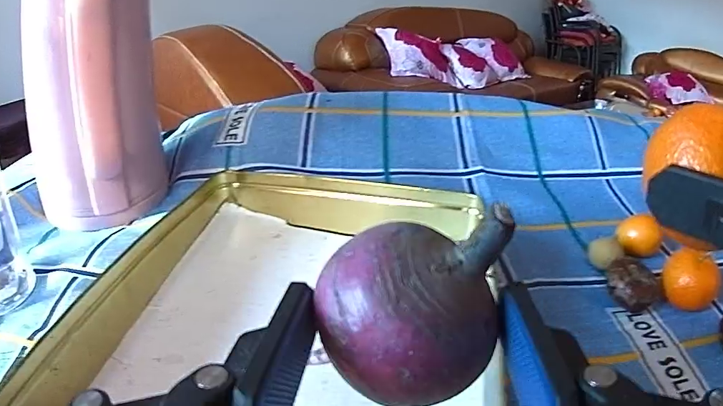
<question>Give me the width of the purple fruit, please. Answer in mm. Roughly is fine. Answer in JSON.</question>
<answer>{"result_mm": 45}</answer>
